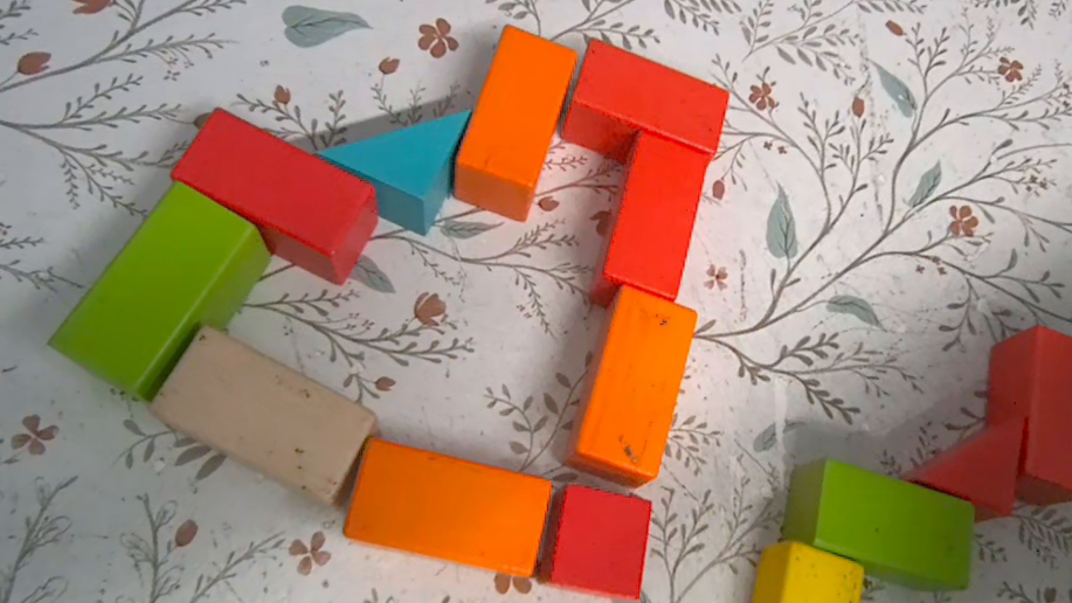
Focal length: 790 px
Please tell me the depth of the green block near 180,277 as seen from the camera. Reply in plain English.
Around 24.5cm.

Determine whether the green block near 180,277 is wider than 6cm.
no

